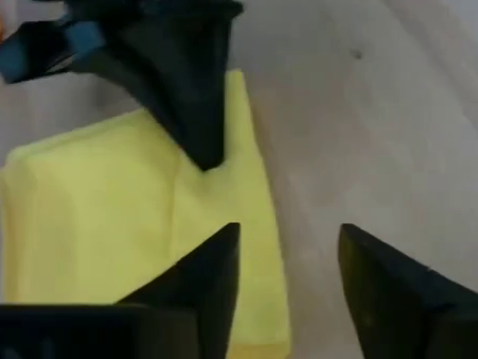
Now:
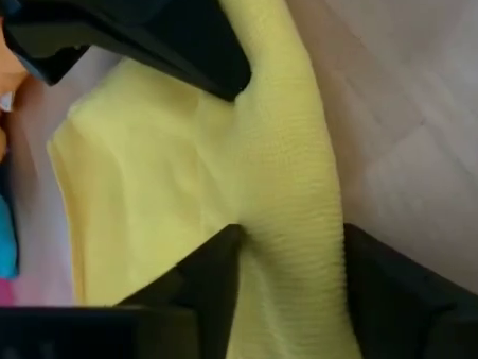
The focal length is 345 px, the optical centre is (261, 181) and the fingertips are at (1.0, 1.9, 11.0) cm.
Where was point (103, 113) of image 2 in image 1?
[74, 159]
